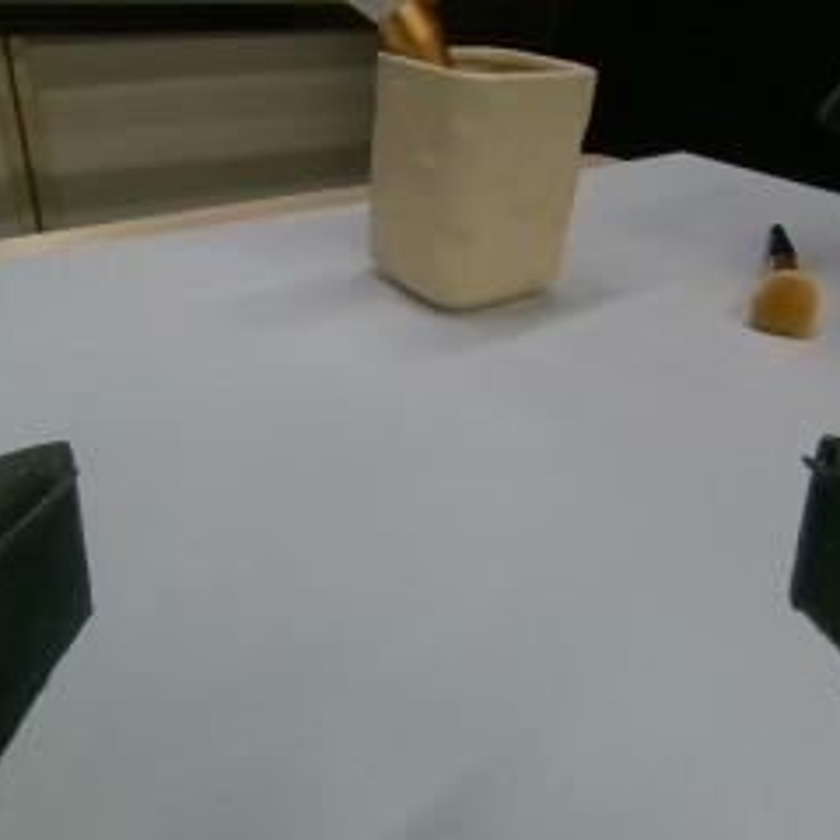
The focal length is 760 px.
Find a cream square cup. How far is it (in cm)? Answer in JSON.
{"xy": [481, 124], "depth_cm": 31.8}
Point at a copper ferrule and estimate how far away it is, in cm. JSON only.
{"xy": [411, 43], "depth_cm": 34.2}
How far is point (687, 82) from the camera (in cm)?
117.7
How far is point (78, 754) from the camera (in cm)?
16.9
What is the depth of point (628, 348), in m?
0.352
